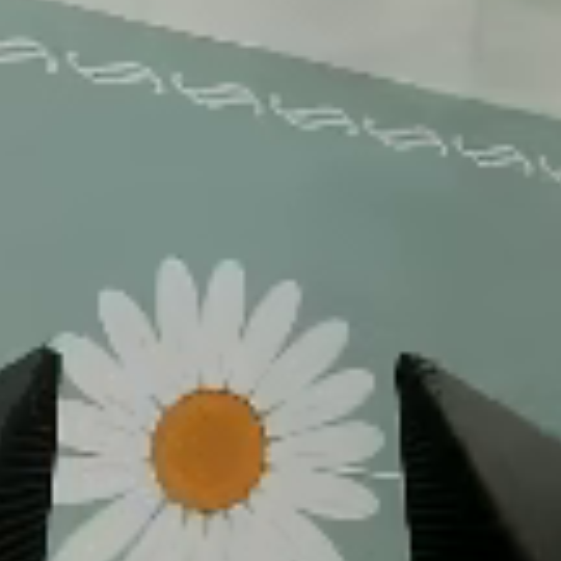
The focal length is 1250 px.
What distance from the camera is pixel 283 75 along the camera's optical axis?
413 mm

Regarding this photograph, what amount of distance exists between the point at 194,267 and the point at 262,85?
6.5 cm

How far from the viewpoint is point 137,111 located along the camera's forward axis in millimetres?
393

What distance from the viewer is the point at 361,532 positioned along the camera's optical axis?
0.407m

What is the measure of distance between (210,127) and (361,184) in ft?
0.182

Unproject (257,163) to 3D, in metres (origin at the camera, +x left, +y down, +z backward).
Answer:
(0.008, -0.038, -0.406)

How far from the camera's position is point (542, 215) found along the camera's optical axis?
445mm

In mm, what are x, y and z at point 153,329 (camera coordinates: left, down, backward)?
(39, 15, -388)

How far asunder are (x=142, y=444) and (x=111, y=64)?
119 mm

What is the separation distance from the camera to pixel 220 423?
39.3 cm

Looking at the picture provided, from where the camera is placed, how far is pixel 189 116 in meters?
0.400

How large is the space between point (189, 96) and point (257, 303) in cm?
7.1

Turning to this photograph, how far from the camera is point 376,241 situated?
0.420m

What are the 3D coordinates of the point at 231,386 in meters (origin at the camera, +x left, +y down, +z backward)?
(0.016, 0.033, -0.396)

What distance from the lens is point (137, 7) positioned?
0.396 meters

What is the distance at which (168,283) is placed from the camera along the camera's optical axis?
1.285 ft

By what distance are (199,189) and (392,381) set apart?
0.090 meters

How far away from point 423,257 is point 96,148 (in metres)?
0.118
